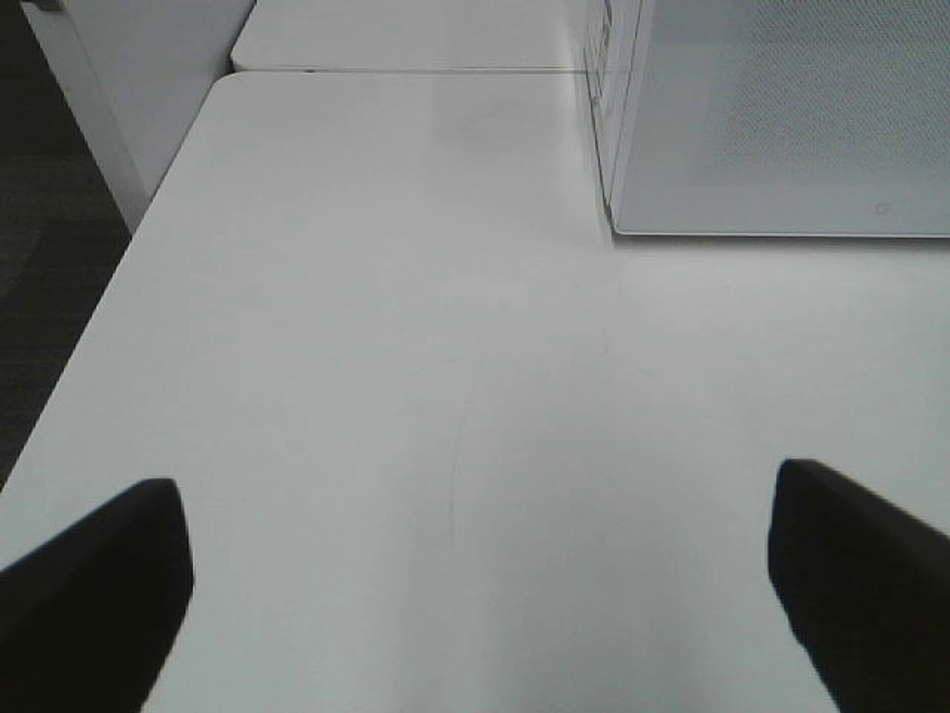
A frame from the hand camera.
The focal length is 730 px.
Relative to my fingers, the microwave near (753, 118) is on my right.
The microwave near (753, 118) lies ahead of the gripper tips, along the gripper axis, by 37 centimetres.
